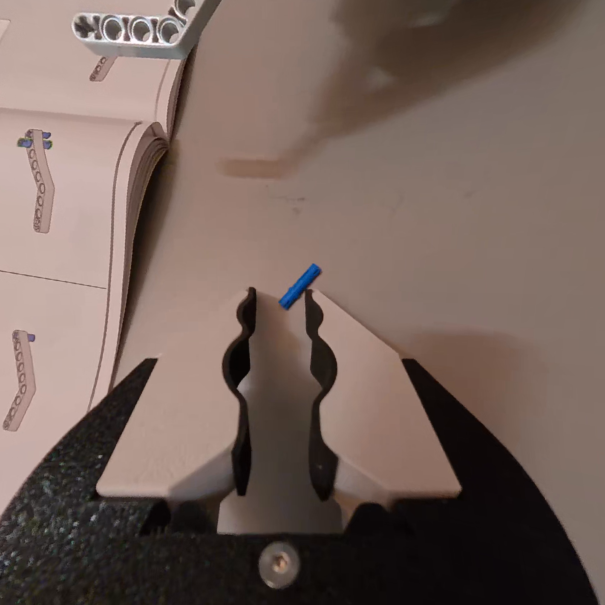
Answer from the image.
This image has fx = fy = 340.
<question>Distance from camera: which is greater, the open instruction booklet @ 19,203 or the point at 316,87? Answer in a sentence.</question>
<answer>Of the open instruction booklet @ 19,203 and the point at 316,87, the one sitting further away is the point at 316,87.</answer>
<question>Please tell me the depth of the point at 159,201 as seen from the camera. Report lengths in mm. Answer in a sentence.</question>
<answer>Measured from the camera, the point at 159,201 is 170mm away.</answer>
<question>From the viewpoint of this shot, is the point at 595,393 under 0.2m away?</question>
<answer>Yes</answer>
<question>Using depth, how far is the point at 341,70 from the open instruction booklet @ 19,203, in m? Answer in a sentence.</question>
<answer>From the point at 341,70 to the open instruction booklet @ 19,203 it is 0.165m.</answer>
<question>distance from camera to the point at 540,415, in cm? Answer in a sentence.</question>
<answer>The camera sees the point at 540,415 at a depth of 14.2cm.</answer>
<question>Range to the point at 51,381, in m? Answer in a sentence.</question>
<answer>From the viewpoint of this photo, the point at 51,381 is 0.148m away.</answer>
